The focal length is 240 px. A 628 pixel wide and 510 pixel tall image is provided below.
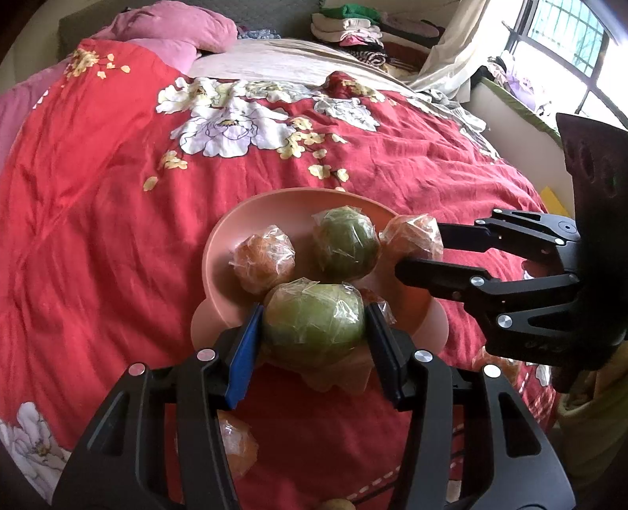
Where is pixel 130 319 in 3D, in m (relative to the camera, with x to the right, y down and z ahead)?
(-0.116, 0.041, 0.117)

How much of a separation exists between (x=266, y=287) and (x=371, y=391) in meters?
0.089

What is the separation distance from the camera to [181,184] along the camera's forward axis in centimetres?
17.5

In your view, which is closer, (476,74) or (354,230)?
(354,230)

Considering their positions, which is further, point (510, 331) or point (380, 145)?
point (380, 145)

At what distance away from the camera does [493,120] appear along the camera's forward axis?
115.8 cm

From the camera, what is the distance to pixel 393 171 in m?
0.243

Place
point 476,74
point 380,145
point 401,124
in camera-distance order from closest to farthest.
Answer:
1. point 380,145
2. point 401,124
3. point 476,74

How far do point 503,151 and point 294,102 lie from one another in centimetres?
160.3

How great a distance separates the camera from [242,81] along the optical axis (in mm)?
356

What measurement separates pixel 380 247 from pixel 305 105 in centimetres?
27.3

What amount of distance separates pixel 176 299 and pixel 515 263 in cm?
31.6

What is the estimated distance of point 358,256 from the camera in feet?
0.478

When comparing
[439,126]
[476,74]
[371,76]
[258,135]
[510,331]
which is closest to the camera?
[510,331]

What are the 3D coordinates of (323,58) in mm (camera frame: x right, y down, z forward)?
(37, -739, 696)

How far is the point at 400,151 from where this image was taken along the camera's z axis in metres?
0.279

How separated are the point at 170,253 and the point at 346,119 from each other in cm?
28.5

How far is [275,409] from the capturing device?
0.361 feet

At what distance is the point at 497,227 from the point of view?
0.425 feet

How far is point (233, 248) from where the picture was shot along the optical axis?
0.497ft

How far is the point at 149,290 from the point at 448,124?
0.601 meters

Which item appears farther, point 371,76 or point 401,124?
point 371,76

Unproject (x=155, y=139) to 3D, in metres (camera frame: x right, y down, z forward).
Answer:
(-0.188, -0.135, 0.218)
